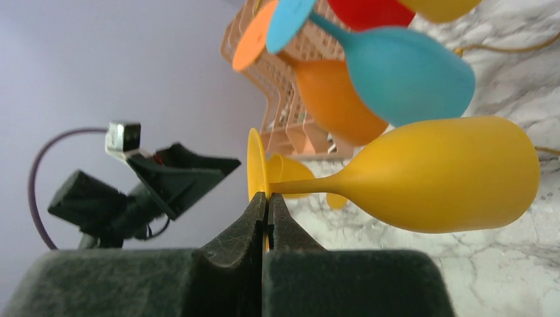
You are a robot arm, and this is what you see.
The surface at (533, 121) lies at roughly 13.7 inches from the camera.
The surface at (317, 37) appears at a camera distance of 22.9 inches.
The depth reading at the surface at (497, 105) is 15.3 inches.
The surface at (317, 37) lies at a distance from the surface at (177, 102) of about 18.8 inches.
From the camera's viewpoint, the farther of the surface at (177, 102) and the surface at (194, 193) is the surface at (177, 102).
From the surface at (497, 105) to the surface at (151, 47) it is 33.0 inches.
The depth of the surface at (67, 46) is 28.8 inches.
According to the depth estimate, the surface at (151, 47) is 32.3 inches from the camera.
